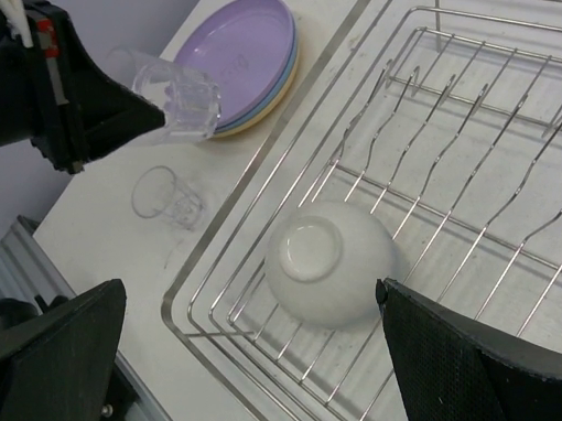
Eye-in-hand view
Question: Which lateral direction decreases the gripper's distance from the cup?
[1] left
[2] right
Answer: [1] left

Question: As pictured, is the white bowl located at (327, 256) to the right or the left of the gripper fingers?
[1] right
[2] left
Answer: [1] right

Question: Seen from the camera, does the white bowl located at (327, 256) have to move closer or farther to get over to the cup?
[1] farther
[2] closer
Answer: [1] farther

